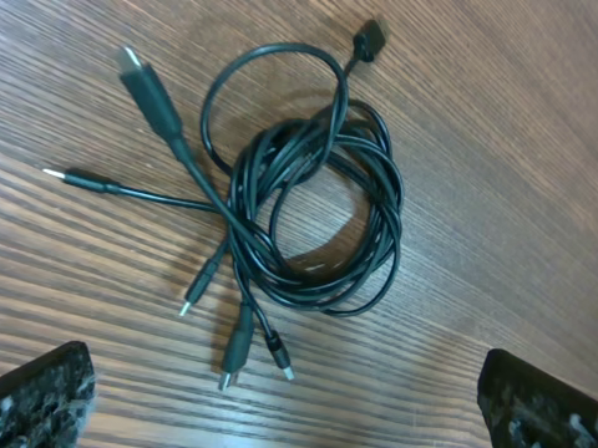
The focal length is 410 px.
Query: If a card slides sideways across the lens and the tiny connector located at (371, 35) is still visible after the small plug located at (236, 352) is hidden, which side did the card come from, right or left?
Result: Left.
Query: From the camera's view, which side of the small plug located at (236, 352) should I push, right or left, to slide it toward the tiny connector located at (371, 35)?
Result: Left.
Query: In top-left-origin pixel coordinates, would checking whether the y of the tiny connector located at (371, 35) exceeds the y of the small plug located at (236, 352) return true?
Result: No.
